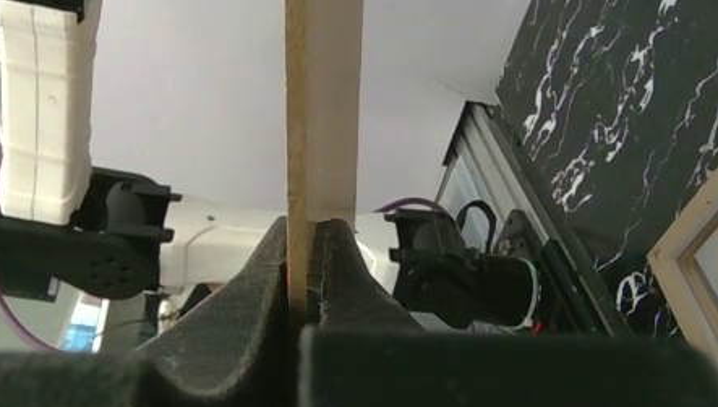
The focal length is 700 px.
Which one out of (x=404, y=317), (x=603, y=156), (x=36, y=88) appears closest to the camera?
(x=404, y=317)

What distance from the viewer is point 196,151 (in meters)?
0.90

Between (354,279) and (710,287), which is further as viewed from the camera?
(710,287)

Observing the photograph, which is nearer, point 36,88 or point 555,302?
point 36,88

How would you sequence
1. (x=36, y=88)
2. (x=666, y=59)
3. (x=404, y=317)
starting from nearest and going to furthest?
(x=404, y=317)
(x=36, y=88)
(x=666, y=59)

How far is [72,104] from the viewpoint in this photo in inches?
18.55

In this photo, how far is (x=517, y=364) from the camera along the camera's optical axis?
0.111ft

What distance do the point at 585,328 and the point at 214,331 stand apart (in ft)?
1.72

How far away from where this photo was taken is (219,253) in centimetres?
56.8

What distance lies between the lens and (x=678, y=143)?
1.617 ft

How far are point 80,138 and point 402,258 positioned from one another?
0.871ft

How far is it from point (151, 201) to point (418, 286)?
0.753 ft

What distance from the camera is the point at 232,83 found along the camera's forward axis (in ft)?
2.78

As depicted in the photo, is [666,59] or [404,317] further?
[666,59]

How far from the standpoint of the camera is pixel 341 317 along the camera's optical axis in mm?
90

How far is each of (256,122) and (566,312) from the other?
45.6 centimetres

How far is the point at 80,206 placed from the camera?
1.776ft

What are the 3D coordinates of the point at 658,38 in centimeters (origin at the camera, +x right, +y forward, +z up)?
(23.0, 53.4, 12.7)

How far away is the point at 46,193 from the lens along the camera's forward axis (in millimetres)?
507

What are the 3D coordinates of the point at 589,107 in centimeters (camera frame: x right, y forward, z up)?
(20.3, 62.0, 8.5)

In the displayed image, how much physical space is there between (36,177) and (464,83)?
1.764 ft

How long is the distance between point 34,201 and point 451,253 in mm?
329

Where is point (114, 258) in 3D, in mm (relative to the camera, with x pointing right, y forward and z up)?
(-187, 536, -41)
